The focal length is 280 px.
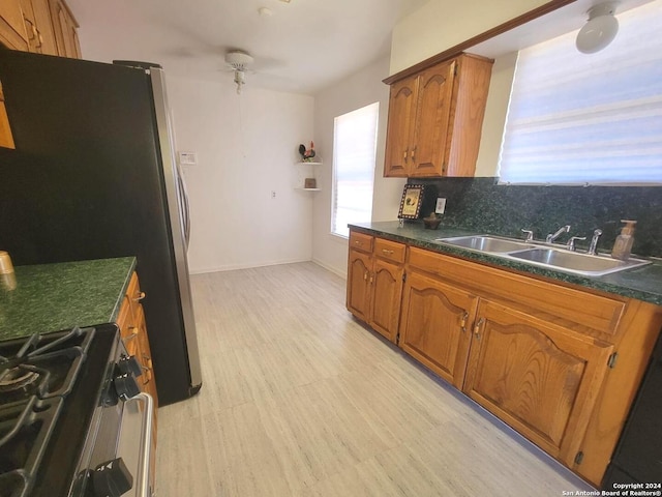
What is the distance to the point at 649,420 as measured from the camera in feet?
3.33

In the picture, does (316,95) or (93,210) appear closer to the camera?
(93,210)

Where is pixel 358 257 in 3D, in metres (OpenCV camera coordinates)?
(0.24, 0.08, 2.43)

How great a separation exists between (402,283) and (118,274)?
165 centimetres

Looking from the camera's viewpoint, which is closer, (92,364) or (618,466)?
(92,364)

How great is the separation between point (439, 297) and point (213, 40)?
9.49ft

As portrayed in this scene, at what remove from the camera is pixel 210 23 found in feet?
7.24

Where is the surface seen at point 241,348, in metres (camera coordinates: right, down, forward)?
(-0.71, 0.79, 2.20)

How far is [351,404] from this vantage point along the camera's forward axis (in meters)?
1.67

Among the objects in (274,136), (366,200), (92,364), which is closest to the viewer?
(92,364)

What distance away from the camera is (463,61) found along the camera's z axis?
71.7 inches

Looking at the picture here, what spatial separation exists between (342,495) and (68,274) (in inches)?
58.8

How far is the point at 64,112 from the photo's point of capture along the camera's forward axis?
46.6 inches

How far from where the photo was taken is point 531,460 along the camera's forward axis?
136 cm

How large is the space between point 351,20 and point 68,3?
202cm

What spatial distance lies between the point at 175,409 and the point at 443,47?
285 cm

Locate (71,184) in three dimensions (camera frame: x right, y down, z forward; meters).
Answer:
(-1.17, -0.29, 1.25)

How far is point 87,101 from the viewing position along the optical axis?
1204mm

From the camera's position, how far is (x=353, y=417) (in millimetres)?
1570

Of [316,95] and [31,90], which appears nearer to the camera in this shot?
[31,90]

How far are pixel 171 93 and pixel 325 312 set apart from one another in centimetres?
322

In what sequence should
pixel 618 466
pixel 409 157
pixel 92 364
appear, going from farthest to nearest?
1. pixel 409 157
2. pixel 618 466
3. pixel 92 364

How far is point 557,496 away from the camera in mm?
1202
